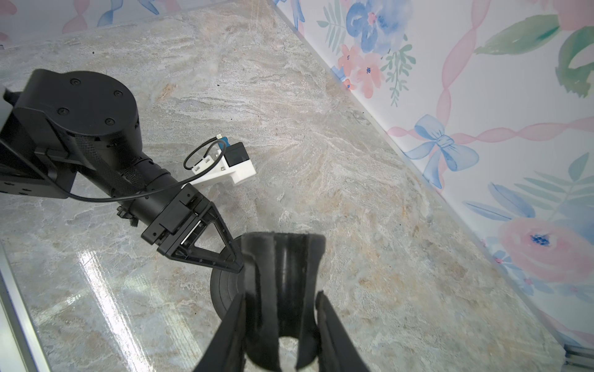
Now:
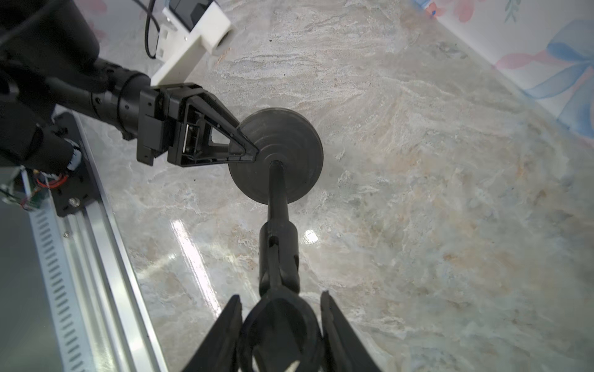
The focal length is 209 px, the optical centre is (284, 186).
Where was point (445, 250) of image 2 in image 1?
[360, 276]
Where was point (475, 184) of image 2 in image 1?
[378, 222]
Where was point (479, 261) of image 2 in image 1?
[382, 282]
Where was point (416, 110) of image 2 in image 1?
[338, 161]
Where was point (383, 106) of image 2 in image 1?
[315, 156]
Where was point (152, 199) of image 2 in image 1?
[72, 244]
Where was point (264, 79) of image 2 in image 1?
[211, 121]
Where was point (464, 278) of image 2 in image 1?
[373, 297]
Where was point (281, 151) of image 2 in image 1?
moved
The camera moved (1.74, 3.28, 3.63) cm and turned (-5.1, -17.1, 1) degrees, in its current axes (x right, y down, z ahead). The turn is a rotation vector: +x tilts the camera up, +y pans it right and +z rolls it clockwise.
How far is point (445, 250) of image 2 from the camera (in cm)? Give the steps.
Match in image 1: (360, 276)
Lens distortion: small, but non-square pixels can throw off triangulation
Estimated depth ≈ 31.5 cm
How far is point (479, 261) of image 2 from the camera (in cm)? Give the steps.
Match in image 1: (382, 282)
Lens distortion: small, but non-square pixels can throw off triangulation
Estimated depth ≈ 30.9 cm
